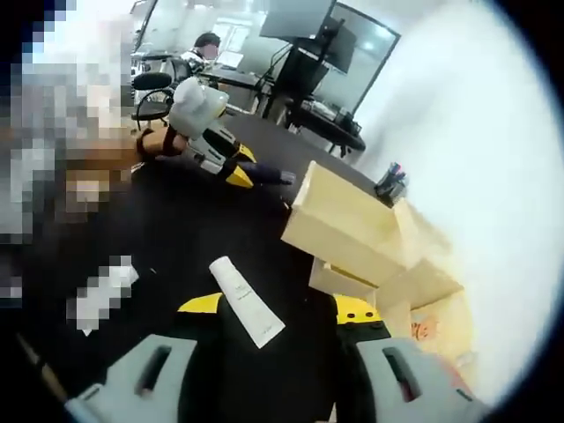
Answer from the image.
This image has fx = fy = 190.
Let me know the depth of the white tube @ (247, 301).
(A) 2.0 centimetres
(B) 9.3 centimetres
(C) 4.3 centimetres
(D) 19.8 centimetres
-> (D)
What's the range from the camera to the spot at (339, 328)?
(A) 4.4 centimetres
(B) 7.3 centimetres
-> (B)
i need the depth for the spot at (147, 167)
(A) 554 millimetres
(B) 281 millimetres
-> (B)
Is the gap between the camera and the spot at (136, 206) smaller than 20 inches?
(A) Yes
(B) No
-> (A)
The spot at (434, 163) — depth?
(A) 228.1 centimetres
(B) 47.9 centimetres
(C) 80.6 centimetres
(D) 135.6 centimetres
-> (B)
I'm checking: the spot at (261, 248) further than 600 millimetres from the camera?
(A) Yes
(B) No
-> (B)
